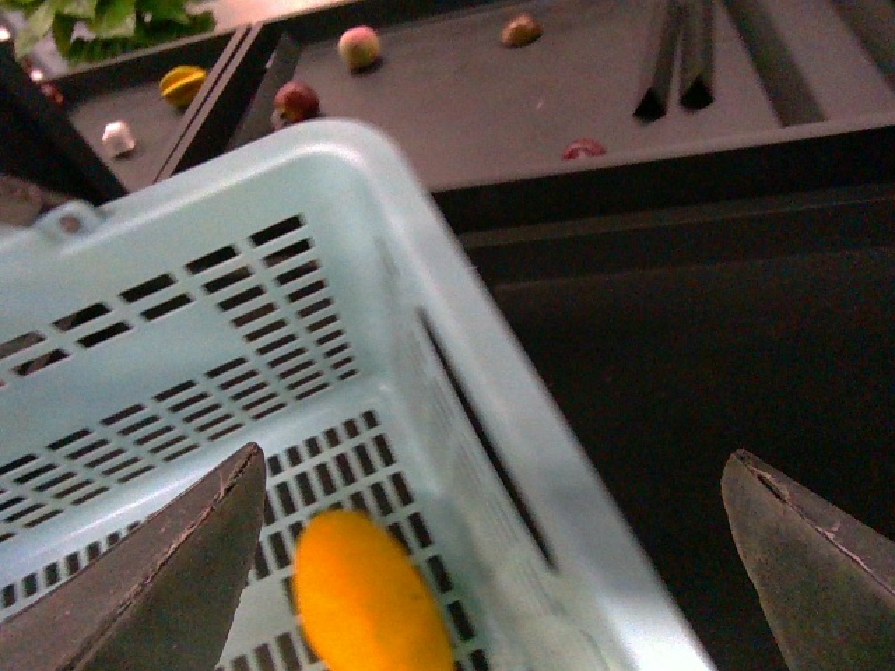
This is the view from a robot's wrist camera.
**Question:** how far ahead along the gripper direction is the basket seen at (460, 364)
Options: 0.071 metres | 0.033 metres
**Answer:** 0.071 metres

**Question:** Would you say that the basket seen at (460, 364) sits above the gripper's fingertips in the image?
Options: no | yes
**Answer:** yes

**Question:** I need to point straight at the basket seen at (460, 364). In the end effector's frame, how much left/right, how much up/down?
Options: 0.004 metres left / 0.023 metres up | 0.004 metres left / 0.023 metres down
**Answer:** 0.004 metres left / 0.023 metres down

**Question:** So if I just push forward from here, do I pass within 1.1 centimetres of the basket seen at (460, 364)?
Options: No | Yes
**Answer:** No

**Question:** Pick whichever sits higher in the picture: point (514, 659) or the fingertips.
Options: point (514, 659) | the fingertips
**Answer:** the fingertips

